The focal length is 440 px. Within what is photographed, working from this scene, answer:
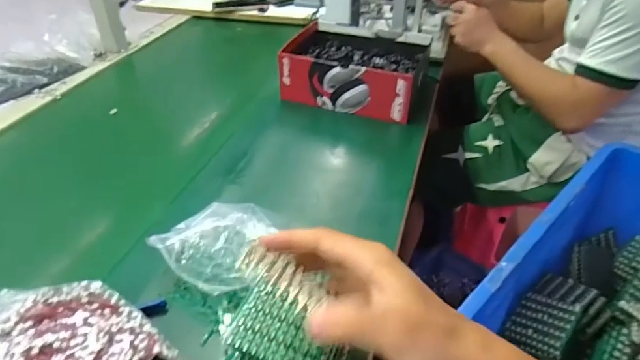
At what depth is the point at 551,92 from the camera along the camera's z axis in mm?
823

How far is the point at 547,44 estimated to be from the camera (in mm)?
1134

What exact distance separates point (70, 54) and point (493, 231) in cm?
110.6

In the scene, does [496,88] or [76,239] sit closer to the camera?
[76,239]

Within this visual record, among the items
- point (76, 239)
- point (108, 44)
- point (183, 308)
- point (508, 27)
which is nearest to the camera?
point (183, 308)

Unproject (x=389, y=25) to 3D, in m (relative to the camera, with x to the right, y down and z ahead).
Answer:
(0.171, -0.382, 1.080)

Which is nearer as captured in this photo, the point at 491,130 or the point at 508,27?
the point at 491,130

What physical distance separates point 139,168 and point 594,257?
0.939 m

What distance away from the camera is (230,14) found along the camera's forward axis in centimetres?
125.3

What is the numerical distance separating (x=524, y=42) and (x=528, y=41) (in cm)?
1.2

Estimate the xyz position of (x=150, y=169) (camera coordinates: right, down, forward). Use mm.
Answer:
(-361, -23, 935)

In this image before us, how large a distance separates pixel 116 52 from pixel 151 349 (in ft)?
2.719

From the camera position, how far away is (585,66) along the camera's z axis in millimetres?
809

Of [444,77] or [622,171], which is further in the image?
[444,77]

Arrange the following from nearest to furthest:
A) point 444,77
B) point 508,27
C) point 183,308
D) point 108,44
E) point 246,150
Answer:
point 183,308 < point 246,150 < point 108,44 < point 508,27 < point 444,77

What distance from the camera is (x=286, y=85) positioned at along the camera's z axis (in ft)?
2.606

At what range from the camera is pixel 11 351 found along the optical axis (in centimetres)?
32.3

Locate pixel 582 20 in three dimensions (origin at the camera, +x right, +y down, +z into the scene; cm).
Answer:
(53.4, -32.3, 88.8)

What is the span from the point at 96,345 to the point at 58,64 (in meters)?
0.787

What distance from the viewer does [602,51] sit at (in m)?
0.770

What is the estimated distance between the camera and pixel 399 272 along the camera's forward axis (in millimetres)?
275

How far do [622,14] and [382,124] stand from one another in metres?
0.426

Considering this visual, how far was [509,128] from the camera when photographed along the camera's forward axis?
3.387ft
